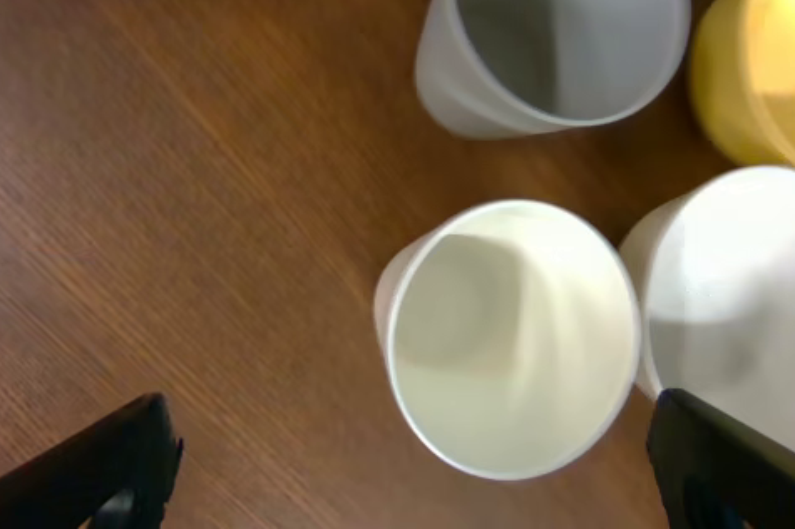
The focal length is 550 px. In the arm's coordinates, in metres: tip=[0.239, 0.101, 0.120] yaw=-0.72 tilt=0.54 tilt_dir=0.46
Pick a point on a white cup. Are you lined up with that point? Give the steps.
White cup: pixel (507, 317)
Going straight down, the gripper lands at: (344, 323)
Offset right in the image ≈ 0.065 m
Offset up in the image ≈ 0.003 m
Image right, in the arm's axes = (cos(yaw), sin(yaw)) = (cos(-0.72), sin(-0.72)) = (0.752, -0.659)
Image up, in the arm's axes = (-sin(yaw), cos(yaw)) = (0.659, 0.752)
Move = offset right × image right + offset up × image up = 0.065 × (0.752, -0.659) + 0.003 × (0.659, 0.752) = (0.051, -0.041) m
Target = tip + move = (0.239, 0.101) + (0.051, -0.041) = (0.290, 0.060) m
Length of the move = √(0.051² + (-0.041)²) = 0.065 m
Lined up (within 0.02 m)? 0.065 ≥ 0.02, so no
